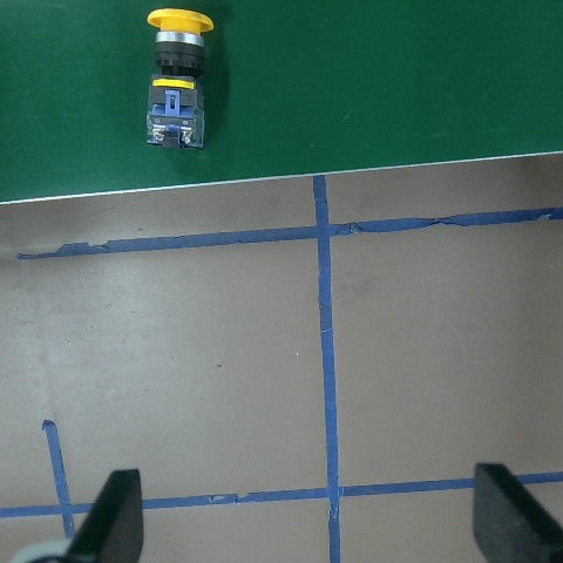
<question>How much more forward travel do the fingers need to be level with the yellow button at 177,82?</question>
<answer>Roughly 0.182 meters ahead of the tips.</answer>
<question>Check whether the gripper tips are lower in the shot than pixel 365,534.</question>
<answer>No.</answer>
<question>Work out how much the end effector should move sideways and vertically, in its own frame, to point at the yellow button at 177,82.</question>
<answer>It's 0.064 meters left and 0.157 meters up in the gripper's frame.</answer>
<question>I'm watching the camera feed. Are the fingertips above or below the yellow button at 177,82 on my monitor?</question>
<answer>In the picture, the fingertips are below the yellow button at 177,82.</answer>
